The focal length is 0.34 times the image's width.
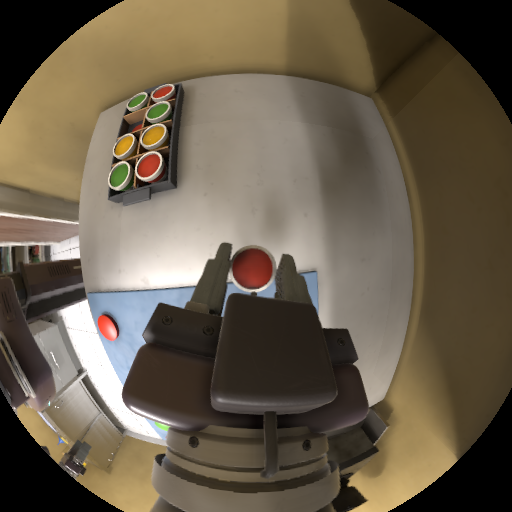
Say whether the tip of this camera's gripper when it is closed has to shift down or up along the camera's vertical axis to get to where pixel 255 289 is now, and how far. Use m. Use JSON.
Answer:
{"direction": "down", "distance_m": 0.027}

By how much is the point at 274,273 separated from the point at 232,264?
0.040 metres

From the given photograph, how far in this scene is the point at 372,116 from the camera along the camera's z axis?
0.840 feet

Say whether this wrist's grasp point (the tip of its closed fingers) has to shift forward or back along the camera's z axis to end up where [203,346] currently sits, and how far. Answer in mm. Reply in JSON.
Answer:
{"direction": "back", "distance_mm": 102}

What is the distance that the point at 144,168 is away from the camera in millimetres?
186

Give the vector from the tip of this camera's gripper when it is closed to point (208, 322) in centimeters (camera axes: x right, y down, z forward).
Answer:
(-1.9, 2.3, -9.2)

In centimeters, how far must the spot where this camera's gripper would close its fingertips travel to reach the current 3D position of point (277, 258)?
9.7

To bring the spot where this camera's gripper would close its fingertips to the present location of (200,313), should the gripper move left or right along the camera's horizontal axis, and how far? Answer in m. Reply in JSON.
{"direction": "left", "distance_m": 0.023}

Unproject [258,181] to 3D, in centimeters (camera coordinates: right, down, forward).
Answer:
(0.4, -11.0, 24.1)

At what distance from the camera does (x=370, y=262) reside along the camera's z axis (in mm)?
268

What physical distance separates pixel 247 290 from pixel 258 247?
0.136 feet

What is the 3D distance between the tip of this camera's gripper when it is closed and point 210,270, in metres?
0.056

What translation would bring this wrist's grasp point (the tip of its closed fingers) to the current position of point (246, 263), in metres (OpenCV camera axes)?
(-0.008, 0.002, 0.004)

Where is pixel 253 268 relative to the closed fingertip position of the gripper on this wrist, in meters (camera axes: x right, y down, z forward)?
(-0.001, 0.007, 0.005)

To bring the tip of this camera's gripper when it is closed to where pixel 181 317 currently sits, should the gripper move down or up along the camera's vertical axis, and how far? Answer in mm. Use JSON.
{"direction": "down", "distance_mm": 21}

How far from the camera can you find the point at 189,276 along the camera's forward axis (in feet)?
0.784

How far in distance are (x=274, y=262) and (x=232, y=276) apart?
41 mm

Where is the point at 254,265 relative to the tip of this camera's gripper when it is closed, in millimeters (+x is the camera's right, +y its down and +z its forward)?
(0, 4, 4)

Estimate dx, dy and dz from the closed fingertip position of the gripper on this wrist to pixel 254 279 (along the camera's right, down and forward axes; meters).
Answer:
(0.000, 0.017, 0.005)

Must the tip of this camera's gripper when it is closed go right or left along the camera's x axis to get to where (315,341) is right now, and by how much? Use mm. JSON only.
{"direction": "right", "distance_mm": 18}
